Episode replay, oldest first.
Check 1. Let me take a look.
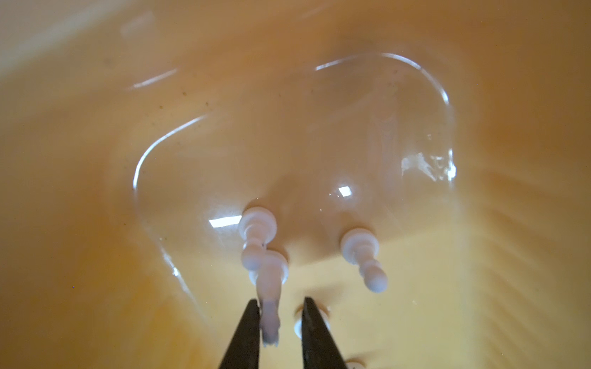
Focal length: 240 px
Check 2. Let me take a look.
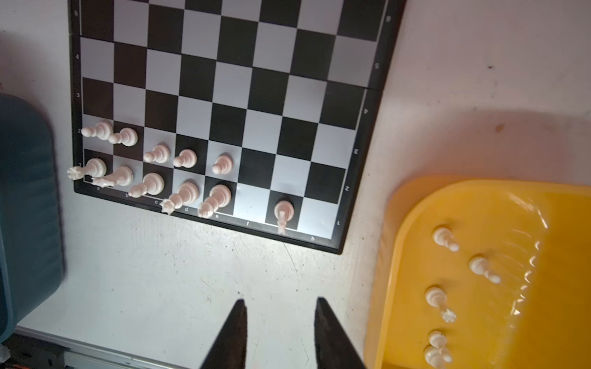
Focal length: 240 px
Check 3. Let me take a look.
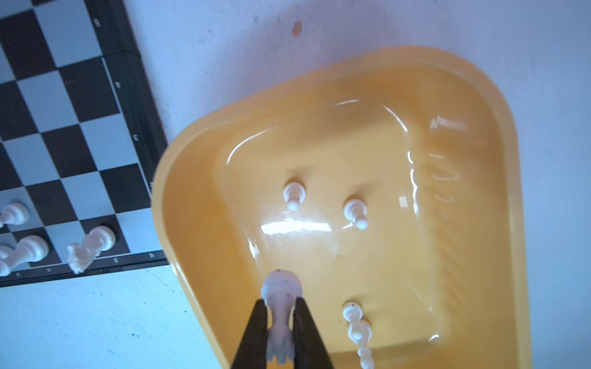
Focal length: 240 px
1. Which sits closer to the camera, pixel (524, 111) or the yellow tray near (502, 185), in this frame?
The yellow tray near (502, 185) is closer to the camera.
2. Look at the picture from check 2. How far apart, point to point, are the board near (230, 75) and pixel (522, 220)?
Estimated: 28.5 centimetres.
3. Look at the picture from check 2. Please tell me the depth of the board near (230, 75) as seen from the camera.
Around 19.7 centimetres.
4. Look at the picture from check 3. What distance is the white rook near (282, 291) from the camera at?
9.7 centimetres.
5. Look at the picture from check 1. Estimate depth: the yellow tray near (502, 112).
7.8 centimetres.
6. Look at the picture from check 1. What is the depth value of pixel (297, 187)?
It's 9.6 centimetres away.
